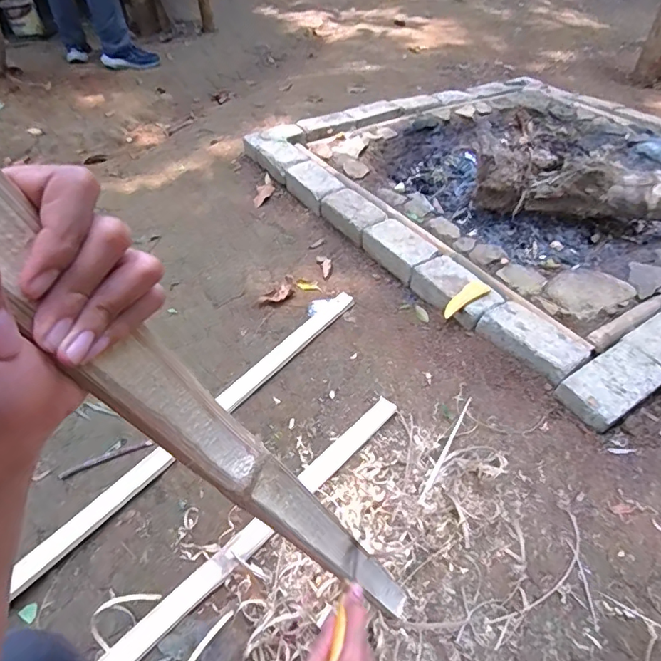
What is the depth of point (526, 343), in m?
0.98
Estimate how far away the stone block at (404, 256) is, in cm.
128.2
